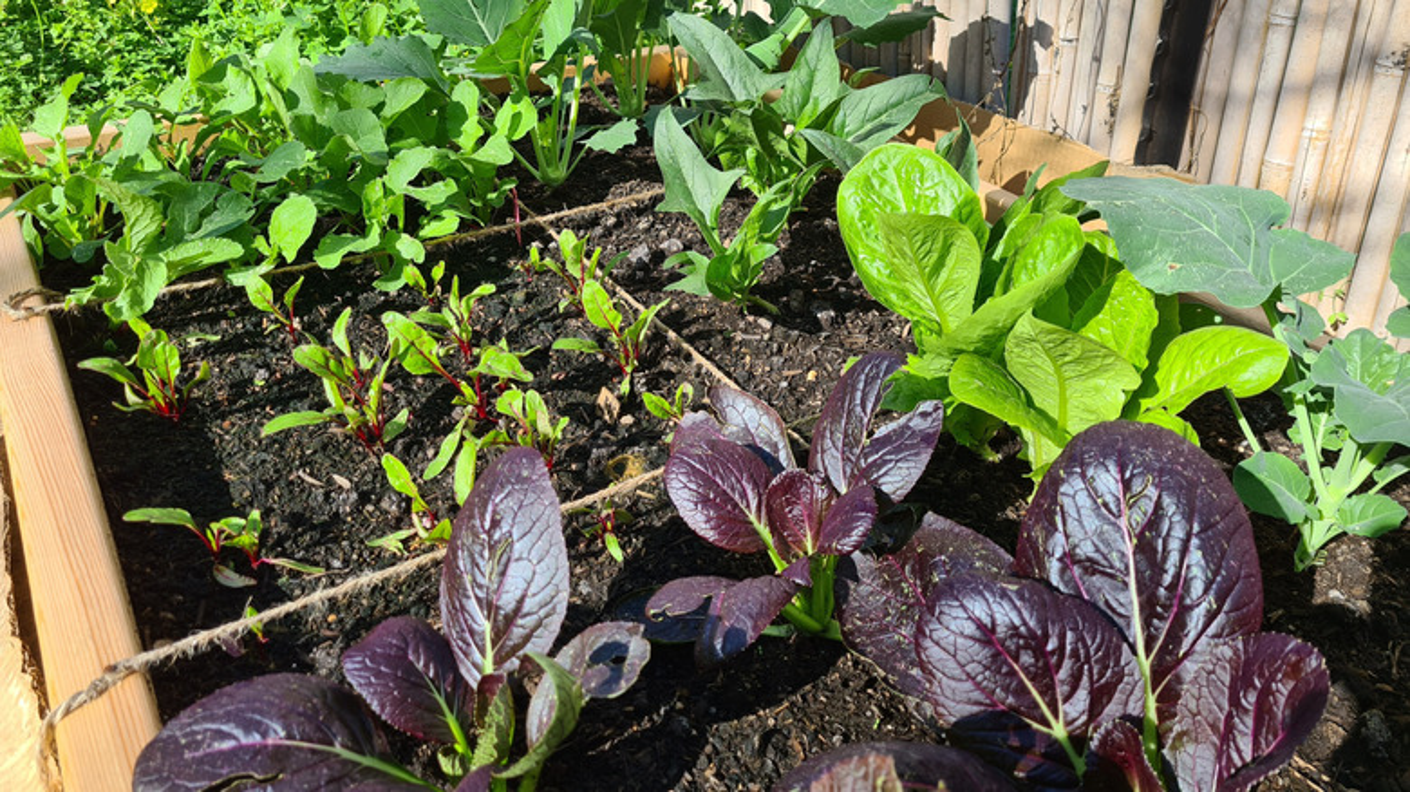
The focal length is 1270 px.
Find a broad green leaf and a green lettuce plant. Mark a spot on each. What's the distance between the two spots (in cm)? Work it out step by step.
Broad green leaf: at (1208, 237), depth ≈ 65.6 cm
Green lettuce plant: at (1029, 310), depth ≈ 66.0 cm
Gap across the image ≈ 9.8 cm
Depth gap = 66.0 − 65.6 = 0.4 cm
Distance = √(gap across the image² + depth gap²) = √(9.8² + 0.4²) = 9.8 cm
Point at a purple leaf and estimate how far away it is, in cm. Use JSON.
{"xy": [1145, 541], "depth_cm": 56.8}
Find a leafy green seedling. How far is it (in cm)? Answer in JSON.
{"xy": [223, 539], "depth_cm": 72.4}
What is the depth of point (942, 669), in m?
0.544
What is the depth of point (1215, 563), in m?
0.558
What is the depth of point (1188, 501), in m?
0.564
